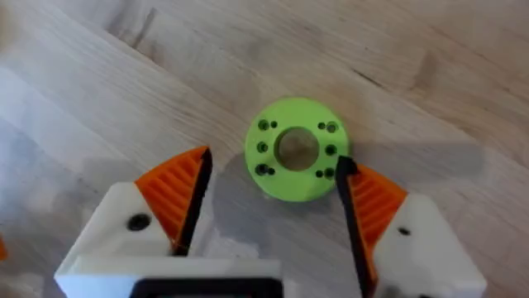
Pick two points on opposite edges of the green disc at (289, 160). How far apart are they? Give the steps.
Actual size ≈ 8.6 cm
Edges: (274, 196), (315, 102)
Size in the image = √((315 - 274)² + (196 - 102)²) = 103 px
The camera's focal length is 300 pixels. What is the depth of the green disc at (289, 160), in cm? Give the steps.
Depth = focal length · actual size / size in the image = 300 · 8.6 / 103 = 25.0 cm
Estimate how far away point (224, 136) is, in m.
0.282
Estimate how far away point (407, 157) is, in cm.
25.7
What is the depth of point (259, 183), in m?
0.255
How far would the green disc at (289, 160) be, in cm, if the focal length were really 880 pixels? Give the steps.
Depth = focal length · actual size / size in the image = 880 · 8.6 / 103 = 73.5 cm
